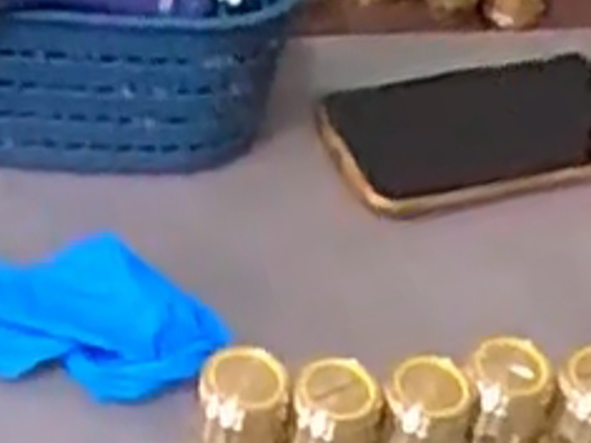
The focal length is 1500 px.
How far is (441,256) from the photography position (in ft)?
2.25

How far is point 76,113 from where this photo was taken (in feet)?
2.07

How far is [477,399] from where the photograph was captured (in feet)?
1.72

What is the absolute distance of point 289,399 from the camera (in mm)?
520

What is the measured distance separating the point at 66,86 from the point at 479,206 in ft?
0.64

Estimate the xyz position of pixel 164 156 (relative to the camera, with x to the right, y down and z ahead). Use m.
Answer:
(-0.058, -0.029, 0.657)

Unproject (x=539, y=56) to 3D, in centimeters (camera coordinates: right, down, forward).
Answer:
(11.9, -8.1, 75.5)

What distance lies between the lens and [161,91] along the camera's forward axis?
0.63 meters

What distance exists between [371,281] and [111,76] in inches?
6.04

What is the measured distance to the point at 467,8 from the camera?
2.546ft

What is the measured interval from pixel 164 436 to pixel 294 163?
0.538 feet

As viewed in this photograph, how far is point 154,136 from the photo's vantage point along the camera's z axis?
2.122 feet

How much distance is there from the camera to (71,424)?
22.05 inches

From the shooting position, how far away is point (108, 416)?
0.56 meters

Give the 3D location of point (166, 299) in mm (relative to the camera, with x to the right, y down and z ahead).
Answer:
(-52, 31, 599)
